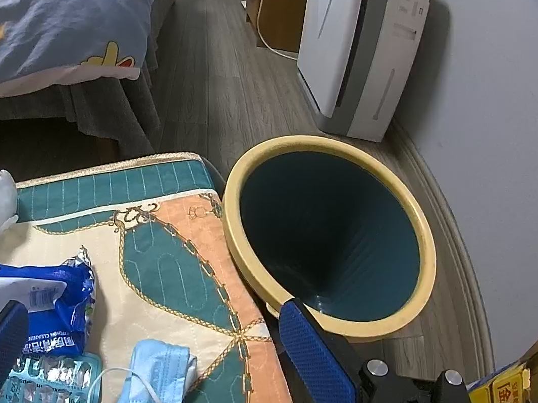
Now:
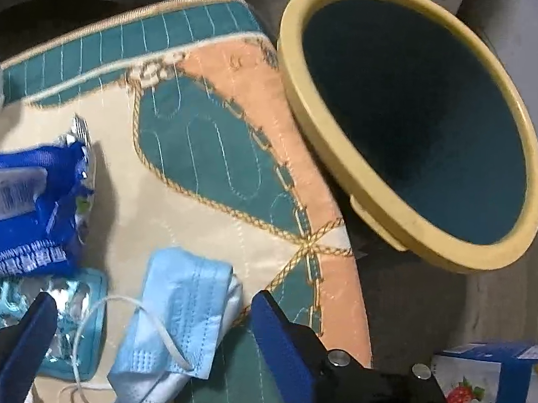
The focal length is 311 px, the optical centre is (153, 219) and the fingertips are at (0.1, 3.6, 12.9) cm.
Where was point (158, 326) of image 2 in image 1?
[145, 384]
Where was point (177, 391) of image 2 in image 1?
out of view
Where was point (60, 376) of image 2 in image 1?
out of view
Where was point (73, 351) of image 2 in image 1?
out of view
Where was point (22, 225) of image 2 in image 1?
[44, 319]
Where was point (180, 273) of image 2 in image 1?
[158, 352]
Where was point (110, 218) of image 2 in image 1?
[104, 320]
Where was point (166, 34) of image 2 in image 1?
[144, 186]
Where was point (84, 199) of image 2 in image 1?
[89, 305]
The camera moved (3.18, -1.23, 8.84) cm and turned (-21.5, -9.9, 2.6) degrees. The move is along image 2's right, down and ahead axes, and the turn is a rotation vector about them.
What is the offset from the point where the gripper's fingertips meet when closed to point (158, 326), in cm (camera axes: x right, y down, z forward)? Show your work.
Match in image 1: (145, 384)
Lens distortion: too large to triangulate
Estimated depth ≈ 13.2 cm
Right of the camera ≈ 0.2 cm
Down from the camera ≈ 4.8 cm
Offset = (right, down, depth) - fingertips = (0.2, 4.8, 13.2) - (0.1, 3.6, 12.9) = (0.1, 1.2, 0.3) cm
If I closed now, would that point be between the fingertips? maybe
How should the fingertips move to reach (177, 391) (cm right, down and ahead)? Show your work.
Match in image 1: out of view, so can't triangulate
Estimated depth ≈ 13.8 cm
Right of the camera ≈ 1.2 cm
Down from the camera ≈ 8.6 cm
Offset = (right, down, depth) - fingertips = (1.2, 8.6, 13.8) - (0.1, 3.6, 12.9) = (1.1, 5.0, 0.9) cm
If I closed now, would that point be between the fingertips? no
